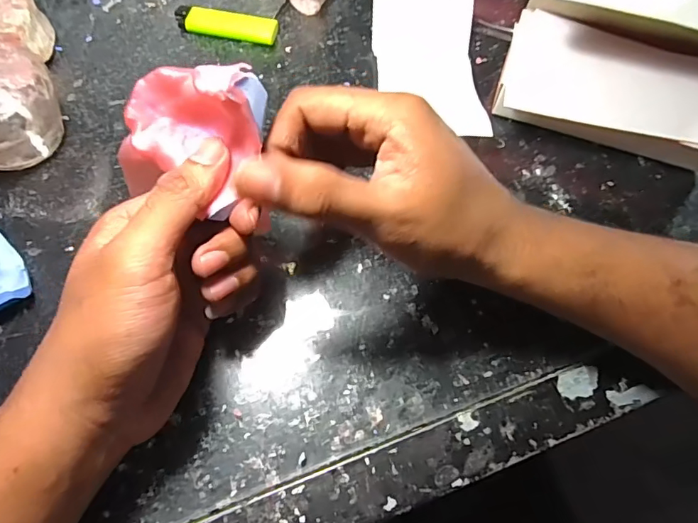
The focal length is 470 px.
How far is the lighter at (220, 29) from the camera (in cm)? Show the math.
Endpoints: (175, 16), (278, 33)
Actual size ≈ 8.0 cm
Apparent size = √((278 − 175)² + (33 − 16)²) = 104 px
Distance = focal length × actual size ÷ apparent size = 470 × 8.0 ÷ 104 = 36.2 cm
